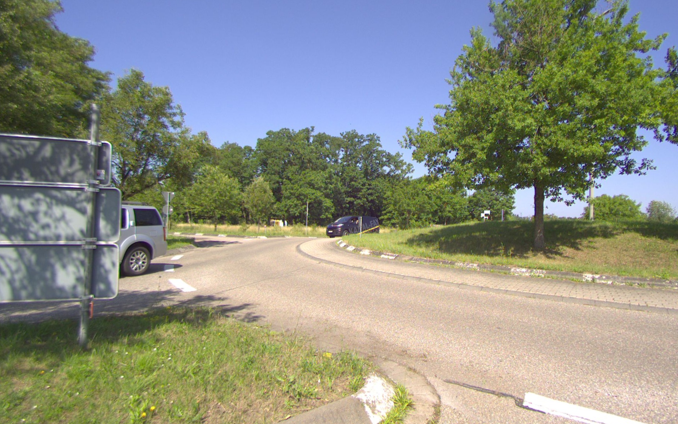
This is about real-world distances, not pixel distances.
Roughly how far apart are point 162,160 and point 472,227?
14.6 m

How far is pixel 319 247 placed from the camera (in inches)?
608

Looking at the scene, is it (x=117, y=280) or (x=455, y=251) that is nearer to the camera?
(x=117, y=280)

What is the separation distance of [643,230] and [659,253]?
250 centimetres

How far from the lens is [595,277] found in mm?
8068

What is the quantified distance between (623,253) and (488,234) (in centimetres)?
459

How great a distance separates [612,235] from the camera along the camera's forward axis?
12.1 metres

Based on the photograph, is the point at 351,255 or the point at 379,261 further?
the point at 351,255

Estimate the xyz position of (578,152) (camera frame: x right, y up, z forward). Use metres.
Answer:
(6.44, 1.54, 9.75)

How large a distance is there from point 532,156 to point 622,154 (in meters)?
4.43

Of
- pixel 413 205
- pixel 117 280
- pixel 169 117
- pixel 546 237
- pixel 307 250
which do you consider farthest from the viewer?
pixel 413 205

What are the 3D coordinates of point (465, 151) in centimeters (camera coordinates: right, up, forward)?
(368, 168, 1056)

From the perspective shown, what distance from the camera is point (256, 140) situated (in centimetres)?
7510

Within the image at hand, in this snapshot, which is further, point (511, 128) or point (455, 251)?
point (455, 251)

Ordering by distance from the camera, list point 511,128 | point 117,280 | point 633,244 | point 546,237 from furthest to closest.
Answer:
point 546,237, point 633,244, point 511,128, point 117,280

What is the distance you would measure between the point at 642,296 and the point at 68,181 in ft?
28.5

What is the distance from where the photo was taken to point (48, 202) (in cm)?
343

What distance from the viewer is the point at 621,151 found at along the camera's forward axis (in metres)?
13.0

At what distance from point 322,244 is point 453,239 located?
5.73m

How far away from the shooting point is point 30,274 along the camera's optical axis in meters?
3.38

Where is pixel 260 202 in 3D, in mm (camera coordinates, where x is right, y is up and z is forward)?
(-8399, 1034, 39716)

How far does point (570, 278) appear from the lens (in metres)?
8.00

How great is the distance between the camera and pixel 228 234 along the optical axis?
26.2 m
